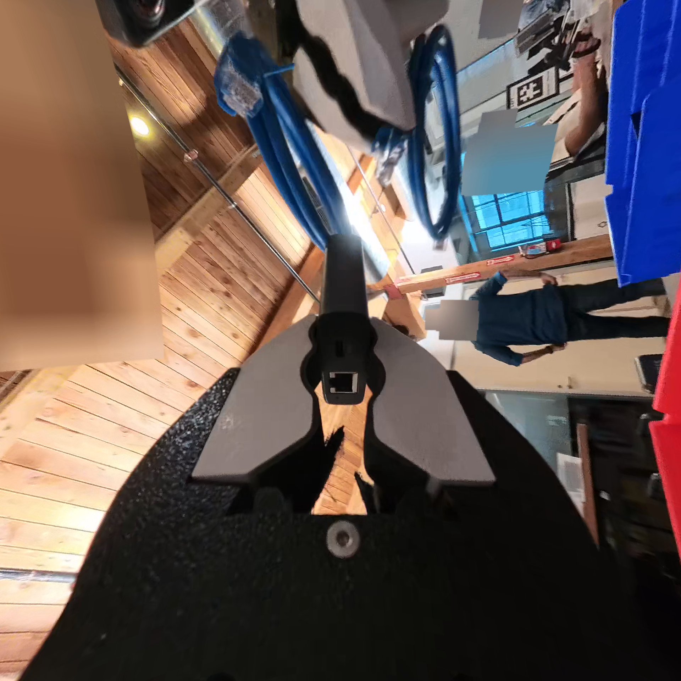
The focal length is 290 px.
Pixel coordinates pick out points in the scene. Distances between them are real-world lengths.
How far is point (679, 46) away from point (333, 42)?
52.4cm

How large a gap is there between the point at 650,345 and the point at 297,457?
16.176ft

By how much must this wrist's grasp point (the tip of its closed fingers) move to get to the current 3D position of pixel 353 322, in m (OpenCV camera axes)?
(0.004, 0.003, -0.044)

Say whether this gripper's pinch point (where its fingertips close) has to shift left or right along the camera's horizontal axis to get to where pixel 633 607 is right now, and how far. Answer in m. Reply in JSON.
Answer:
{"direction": "right", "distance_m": 1.093}

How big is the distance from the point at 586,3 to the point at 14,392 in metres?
3.255

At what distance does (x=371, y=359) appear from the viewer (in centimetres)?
10.1

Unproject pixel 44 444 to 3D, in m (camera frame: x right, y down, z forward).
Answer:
(-1.838, 0.645, 1.776)

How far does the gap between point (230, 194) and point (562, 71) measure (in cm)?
254.1

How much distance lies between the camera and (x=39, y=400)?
152.5cm

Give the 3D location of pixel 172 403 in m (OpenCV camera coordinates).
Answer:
(-1.381, 0.517, 2.344)

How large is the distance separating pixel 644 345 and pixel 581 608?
16.101 ft

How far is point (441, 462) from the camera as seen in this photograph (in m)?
0.066

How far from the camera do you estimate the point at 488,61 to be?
4.939 metres

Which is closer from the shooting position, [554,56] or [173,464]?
[173,464]

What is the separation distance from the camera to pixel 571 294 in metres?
1.985

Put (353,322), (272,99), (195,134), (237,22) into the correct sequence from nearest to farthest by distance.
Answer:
(353,322) < (272,99) < (237,22) < (195,134)

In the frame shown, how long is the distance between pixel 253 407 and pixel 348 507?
4562mm

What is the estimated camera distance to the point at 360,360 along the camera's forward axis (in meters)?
0.110

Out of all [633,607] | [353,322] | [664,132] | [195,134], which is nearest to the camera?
[353,322]

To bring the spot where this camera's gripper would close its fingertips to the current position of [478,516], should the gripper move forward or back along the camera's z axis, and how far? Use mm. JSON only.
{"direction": "back", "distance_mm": 88}

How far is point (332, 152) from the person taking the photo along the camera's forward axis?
4.166 meters

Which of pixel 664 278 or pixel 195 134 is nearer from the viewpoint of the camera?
pixel 664 278

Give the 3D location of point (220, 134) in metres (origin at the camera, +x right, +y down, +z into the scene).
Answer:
(-1.189, -2.036, 2.820)

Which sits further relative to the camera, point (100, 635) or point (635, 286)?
point (635, 286)

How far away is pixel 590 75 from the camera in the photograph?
1.391 m

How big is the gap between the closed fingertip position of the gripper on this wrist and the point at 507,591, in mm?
114

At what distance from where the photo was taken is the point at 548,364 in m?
3.870
